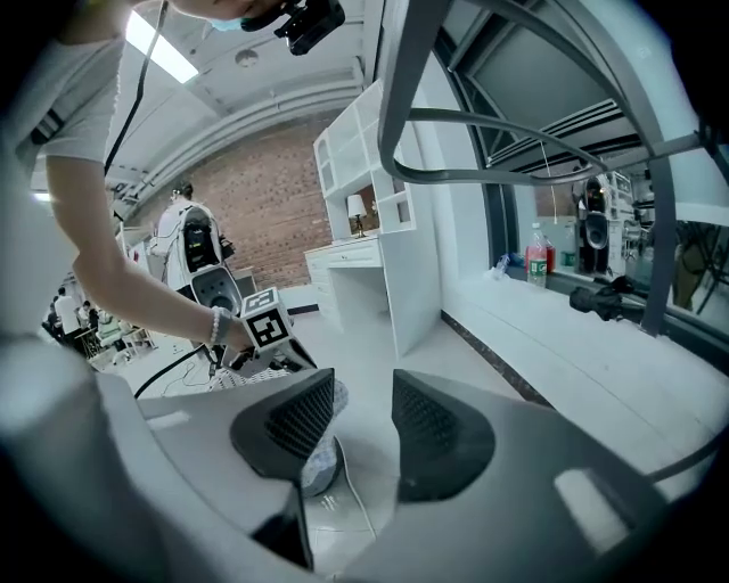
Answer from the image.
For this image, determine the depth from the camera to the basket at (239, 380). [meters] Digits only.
0.49

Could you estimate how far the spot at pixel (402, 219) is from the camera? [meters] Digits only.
1.31

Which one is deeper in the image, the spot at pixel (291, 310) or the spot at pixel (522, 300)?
spot at pixel (291, 310)

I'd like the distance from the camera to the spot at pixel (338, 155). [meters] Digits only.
1.33

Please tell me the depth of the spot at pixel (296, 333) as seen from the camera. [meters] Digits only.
1.61

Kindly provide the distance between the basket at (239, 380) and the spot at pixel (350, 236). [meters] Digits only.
1.65

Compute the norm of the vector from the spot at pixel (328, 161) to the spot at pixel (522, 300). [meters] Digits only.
1.79

